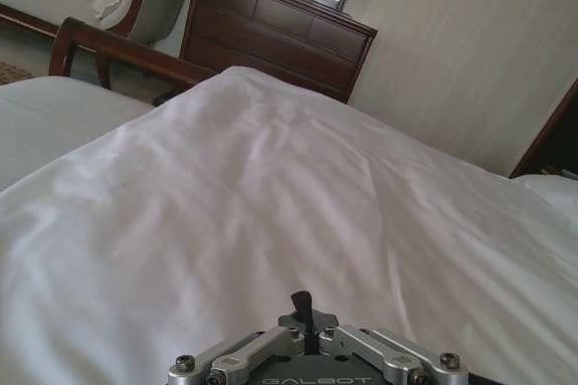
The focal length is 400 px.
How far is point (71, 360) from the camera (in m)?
0.242
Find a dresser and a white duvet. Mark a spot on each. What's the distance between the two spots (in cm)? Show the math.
Dresser: pixel (264, 28), depth ~ 248.5 cm
White duvet: pixel (164, 240), depth ~ 36.8 cm
Difference across the image ~ 128.4 cm
Depth difference = 248.5 - 36.8 = 211.7 cm
Distance = sqrt(difference across the image**2 + depth difference**2) = sqrt(128.4**2 + 211.7**2) = 247.6 cm
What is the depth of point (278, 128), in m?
0.810
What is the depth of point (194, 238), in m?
0.389
